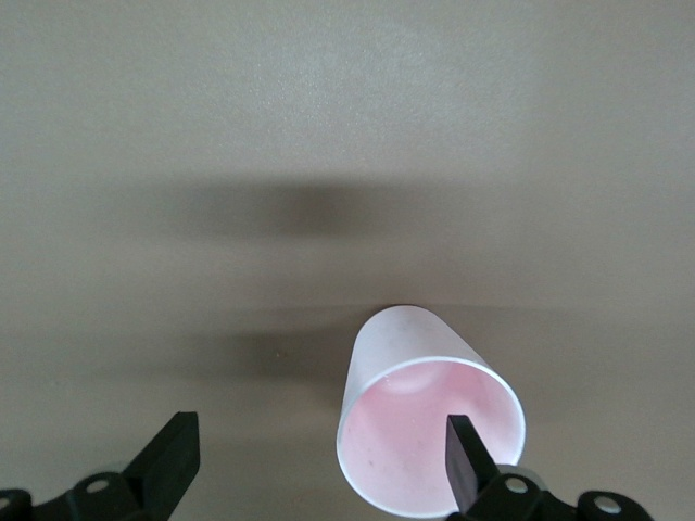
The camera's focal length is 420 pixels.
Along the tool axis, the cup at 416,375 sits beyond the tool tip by 3.1 inches.
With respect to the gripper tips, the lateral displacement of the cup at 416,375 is 1.9 inches to the right.
